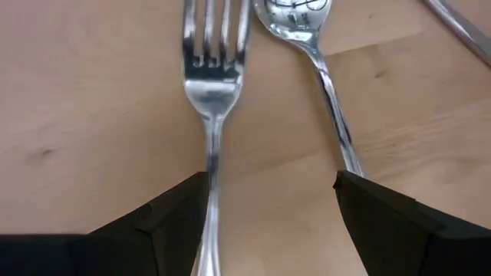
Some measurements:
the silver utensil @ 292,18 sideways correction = 0.4 inches right.
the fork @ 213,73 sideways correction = 1.0 inches left.
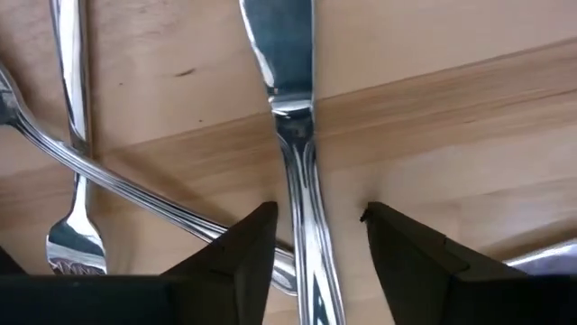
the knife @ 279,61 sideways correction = 0.5 inches left.
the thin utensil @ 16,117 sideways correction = 3.5 inches left.
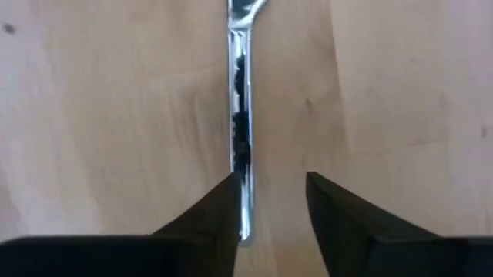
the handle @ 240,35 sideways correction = 0.5 inches left.
